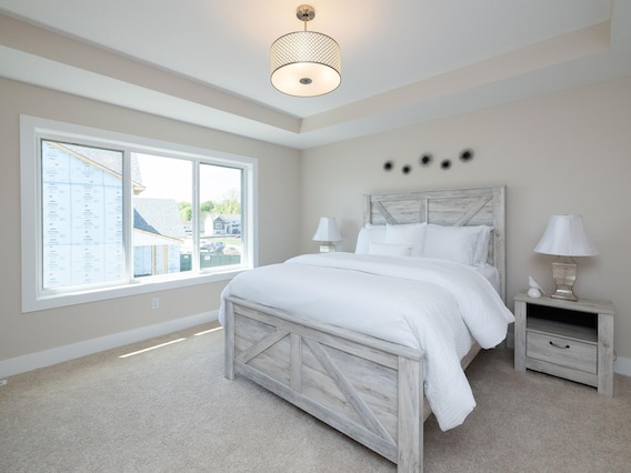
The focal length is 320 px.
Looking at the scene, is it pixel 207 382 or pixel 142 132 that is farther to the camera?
pixel 142 132

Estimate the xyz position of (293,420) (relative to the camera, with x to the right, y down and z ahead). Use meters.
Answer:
(-0.14, 1.17, 2.01)

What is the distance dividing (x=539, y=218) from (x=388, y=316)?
230cm

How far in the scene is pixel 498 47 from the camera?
246 centimetres

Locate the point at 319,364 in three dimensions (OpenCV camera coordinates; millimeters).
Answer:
(24, 760, 1874)

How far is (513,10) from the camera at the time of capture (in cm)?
203

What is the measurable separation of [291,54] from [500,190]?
242 centimetres

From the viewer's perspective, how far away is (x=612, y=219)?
8.54ft

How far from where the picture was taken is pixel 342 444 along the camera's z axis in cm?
178

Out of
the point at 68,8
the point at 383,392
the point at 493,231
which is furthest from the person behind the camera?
the point at 493,231

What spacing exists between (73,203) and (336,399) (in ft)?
9.89

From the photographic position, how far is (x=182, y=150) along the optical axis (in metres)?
3.69

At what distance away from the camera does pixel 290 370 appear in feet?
6.72

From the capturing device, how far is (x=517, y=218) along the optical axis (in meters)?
3.09

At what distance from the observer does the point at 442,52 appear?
2.54 m

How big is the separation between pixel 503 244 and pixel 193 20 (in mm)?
3236

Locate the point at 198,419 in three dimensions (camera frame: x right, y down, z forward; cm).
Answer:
(-75, 117, 203)

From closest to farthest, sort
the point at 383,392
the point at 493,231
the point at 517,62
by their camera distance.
the point at 383,392
the point at 517,62
the point at 493,231

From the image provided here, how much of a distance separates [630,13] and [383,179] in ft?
8.31

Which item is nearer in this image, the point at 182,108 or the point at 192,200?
the point at 182,108

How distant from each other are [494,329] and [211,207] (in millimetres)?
3446

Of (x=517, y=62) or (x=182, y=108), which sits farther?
(x=182, y=108)

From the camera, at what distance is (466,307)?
6.31ft
